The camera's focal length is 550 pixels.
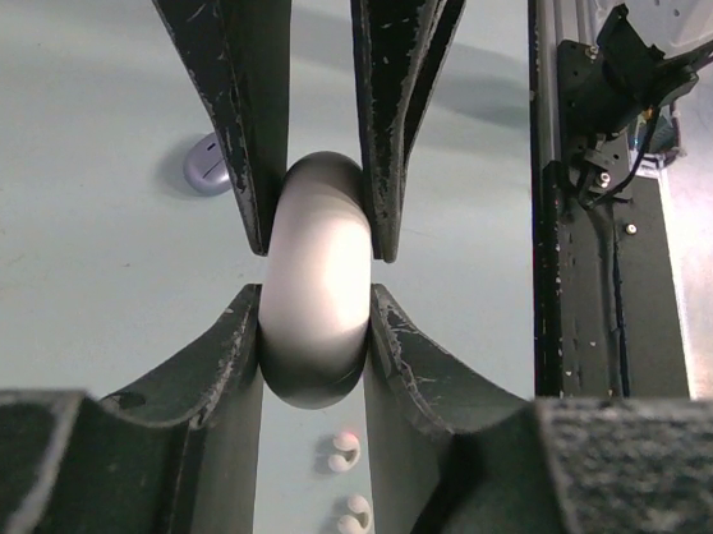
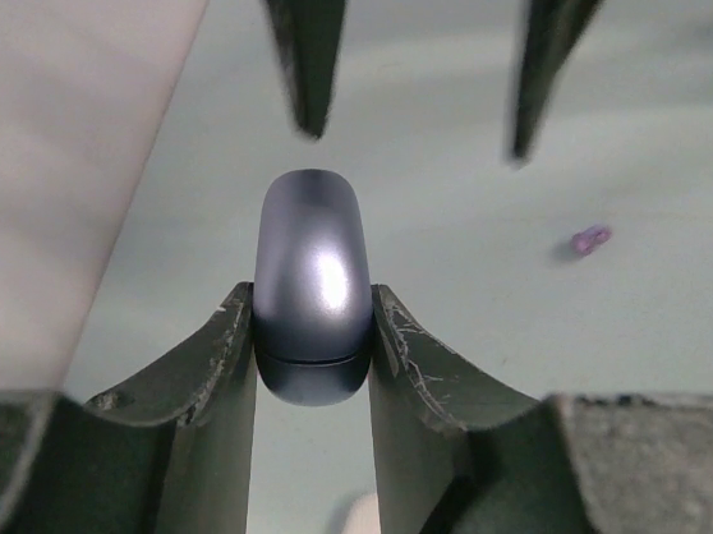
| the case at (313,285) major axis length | 59 mm |
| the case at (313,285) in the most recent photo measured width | 27 mm |
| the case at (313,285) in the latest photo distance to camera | 119 mm |
